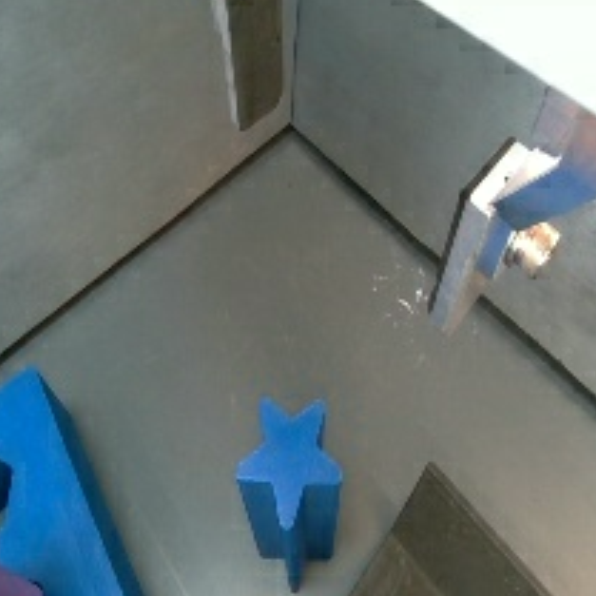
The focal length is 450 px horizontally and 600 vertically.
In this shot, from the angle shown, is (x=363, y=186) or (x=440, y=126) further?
(x=363, y=186)

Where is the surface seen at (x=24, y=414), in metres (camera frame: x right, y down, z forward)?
(-0.151, 0.048, 0.251)

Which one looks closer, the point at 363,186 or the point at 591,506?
the point at 591,506

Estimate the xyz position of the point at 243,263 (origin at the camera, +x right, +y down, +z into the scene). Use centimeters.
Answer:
(-4.3, -2.1, 36.0)

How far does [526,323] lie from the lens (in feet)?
1.029

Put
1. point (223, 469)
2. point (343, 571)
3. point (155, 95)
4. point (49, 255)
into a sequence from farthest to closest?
point (155, 95) > point (49, 255) > point (223, 469) > point (343, 571)

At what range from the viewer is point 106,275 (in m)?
0.357

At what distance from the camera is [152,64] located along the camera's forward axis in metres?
0.359

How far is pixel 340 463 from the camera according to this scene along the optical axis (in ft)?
0.936

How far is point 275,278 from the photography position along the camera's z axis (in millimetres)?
353

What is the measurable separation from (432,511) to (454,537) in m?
0.015

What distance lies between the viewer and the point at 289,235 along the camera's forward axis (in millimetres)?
373

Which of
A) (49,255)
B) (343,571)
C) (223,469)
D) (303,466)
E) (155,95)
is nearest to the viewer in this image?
(303,466)

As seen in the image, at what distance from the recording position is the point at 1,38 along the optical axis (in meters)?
0.309

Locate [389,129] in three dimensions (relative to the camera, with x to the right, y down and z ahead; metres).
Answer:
(0.077, -0.106, 0.368)

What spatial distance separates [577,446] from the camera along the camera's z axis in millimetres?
285

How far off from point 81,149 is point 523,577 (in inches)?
13.89

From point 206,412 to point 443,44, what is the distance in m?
0.267

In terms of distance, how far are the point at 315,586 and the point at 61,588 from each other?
0.421ft

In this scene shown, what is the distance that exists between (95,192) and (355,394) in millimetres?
226

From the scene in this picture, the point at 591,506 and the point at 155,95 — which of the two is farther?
the point at 155,95

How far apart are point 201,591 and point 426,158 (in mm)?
277

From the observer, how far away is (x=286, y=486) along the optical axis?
18.0cm
